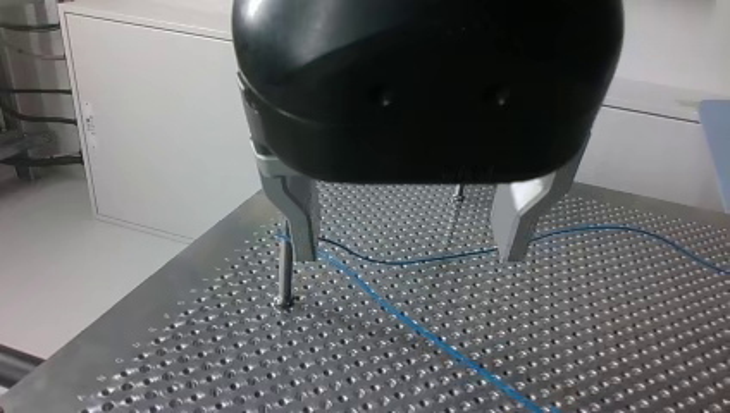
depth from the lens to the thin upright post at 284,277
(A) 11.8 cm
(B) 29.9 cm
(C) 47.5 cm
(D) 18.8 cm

C

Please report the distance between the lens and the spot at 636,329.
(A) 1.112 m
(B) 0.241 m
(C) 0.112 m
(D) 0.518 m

D

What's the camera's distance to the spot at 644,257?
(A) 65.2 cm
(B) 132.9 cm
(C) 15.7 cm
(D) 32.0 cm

A

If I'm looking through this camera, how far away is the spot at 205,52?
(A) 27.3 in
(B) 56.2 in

B

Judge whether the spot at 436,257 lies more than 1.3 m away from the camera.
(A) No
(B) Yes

A

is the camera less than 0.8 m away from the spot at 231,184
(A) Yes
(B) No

B

